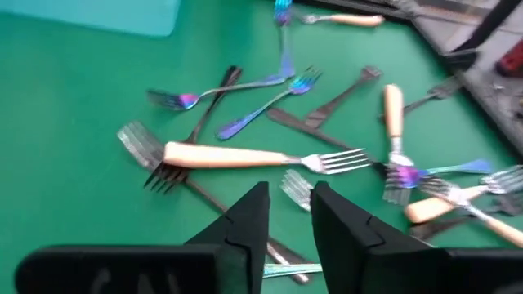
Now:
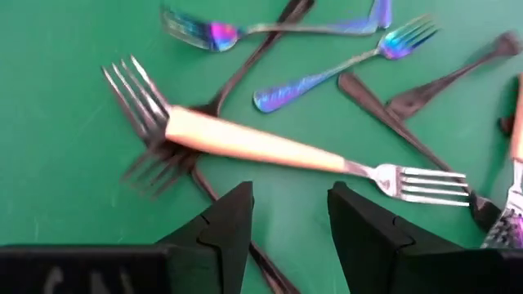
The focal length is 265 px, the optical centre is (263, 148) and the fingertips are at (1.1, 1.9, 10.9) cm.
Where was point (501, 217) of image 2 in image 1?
[389, 169]
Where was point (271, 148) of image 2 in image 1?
[234, 154]
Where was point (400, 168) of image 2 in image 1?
[321, 155]
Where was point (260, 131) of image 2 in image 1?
[226, 147]
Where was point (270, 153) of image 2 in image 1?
[234, 158]
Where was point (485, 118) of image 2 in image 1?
[368, 116]
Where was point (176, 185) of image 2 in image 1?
[176, 192]
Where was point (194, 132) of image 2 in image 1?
[183, 154]
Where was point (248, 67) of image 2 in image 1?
[207, 115]
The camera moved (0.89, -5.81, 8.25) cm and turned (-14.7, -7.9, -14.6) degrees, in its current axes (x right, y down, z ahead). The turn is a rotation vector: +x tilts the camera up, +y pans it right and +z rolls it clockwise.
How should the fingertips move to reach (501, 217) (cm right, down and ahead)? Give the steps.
Match in image 1: (389, 169)
Lens distortion: small
With the camera's turn undone = (389, 169) rotated by (14.7, 7.9, 14.6) degrees = (435, 139)
Disparity in y = 139 − 217 = -78 px
Pixels from centre = 139 − 148 = -9 px
Depth = (focal length × move down − pixels from centre × move ahead) / disparity = (265 × (-5.81) − (-9) × 8.25) / (-78) = (-1539.65 − (-74.25)) / (-78) = -1465.4 / (-78) = 18.8 cm
Right of the camera ≈ 17.1 cm
Down from the camera ≈ 4.9 cm
Offset = (right, down, depth) − fingertips = (17.1, 4.9, 18.8) − (1.1, 1.9, 10.9) = (16.0, 3.0, 7.9) cm
Would the fingertips close on that exact spot? no
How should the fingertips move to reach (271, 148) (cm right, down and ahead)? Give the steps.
Match in image 1: (234, 154)
Lens distortion: small
With the camera's turn undone = (234, 154) rotated by (14.7, 7.9, 14.6) degrees = (278, 83)
Disparity in y = 83 − 148 = -65 px
Pixels from centre = 83 − 148 = -65 px
Depth = (focal length × move down − pixels from centre × move ahead) / disparity = (265 × (-5.81) − (-65) × 8.25) / (-65) = (-1539.65 − (-536.25)) / (-65) = -1003.4 / (-65) = 15.4 cm
Right of the camera = (x − centre x) × depth / focal length = (271 − 263) × 15.4 / 265 = 0.5 cm
Down from the camera = (y − centre y) × depth / focal length = (148 − 148) × 15.4 / 265 = 0.0 cm
Offset = (right, down, depth) − fingertips = (0.5, 0.0, 15.4) − (1.1, 1.9, 10.9) = (-0.6, -1.9, 4.5) cm
Would the fingertips close on that exact spot? no
